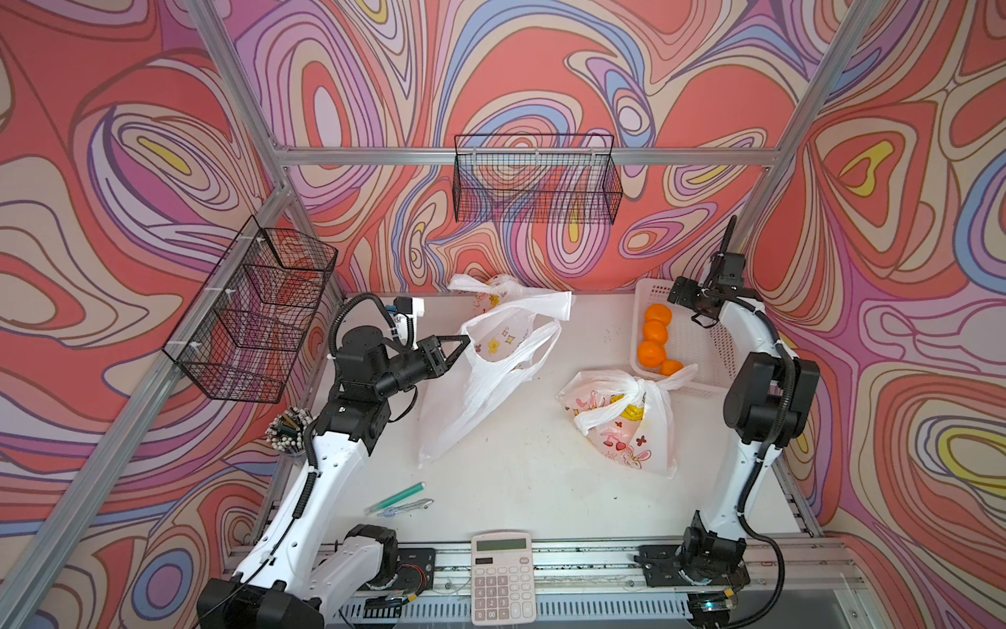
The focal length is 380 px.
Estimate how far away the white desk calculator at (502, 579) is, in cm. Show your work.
Edges: (471, 579), (534, 579)
Physical size ≈ 11.9 cm
Apparent size = 534 - 471 = 63 px
Depth = focal length × physical size / apparent size = 380 × 11.9 / 63 = 71.8 cm
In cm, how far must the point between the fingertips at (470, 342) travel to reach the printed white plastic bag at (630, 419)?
39.8
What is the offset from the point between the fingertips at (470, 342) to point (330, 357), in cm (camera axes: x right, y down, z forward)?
-17.7, 1.7, -16.8
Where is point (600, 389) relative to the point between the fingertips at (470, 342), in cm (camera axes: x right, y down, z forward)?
27.1, 10.6, 13.9
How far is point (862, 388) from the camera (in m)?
0.72
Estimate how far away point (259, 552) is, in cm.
40.5
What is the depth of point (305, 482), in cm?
45.1
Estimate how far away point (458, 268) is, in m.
1.19
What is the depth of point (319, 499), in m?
0.45
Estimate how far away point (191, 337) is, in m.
0.64
